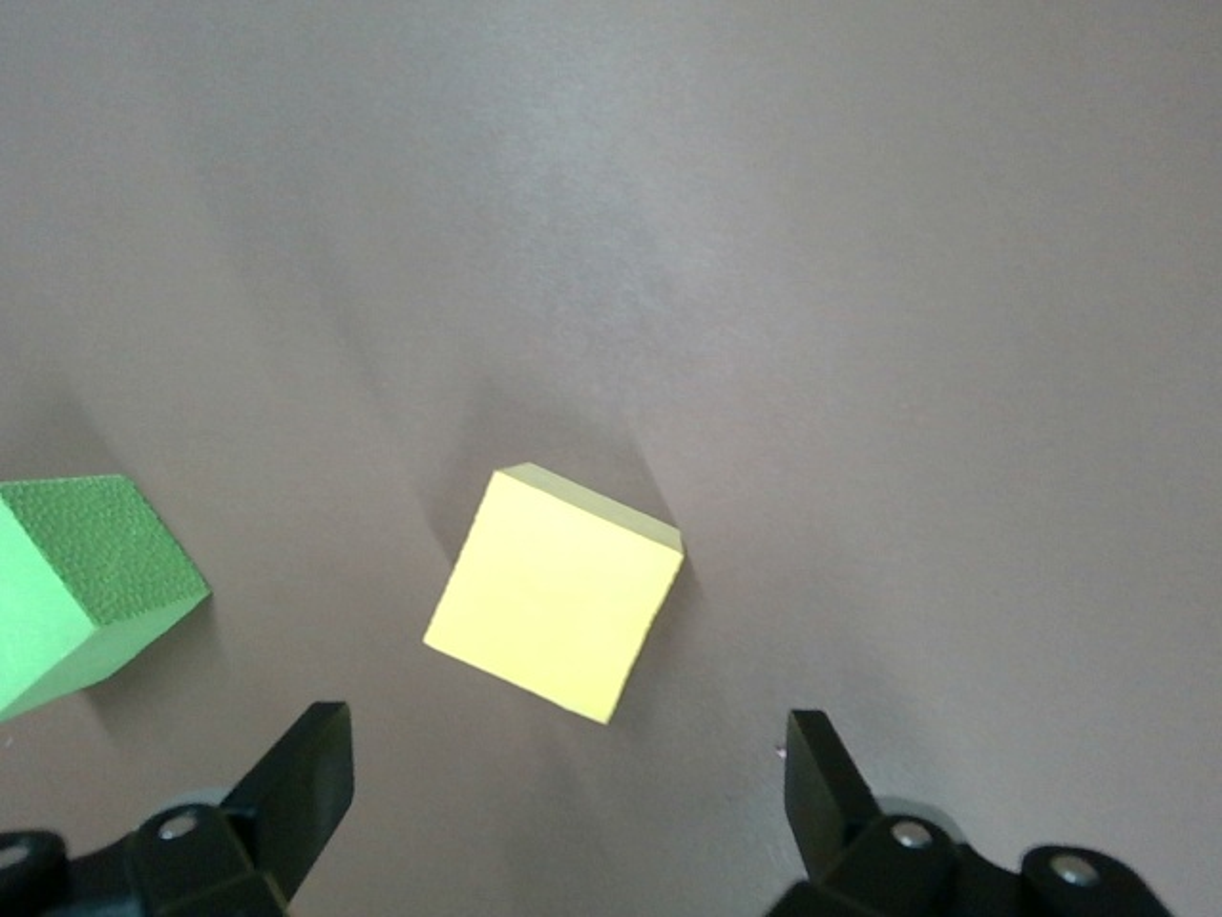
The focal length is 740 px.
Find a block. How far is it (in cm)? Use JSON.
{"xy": [562, 577], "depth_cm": 23.0}
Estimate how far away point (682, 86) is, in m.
0.279
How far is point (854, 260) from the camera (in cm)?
27.7
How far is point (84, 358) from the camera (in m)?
0.300
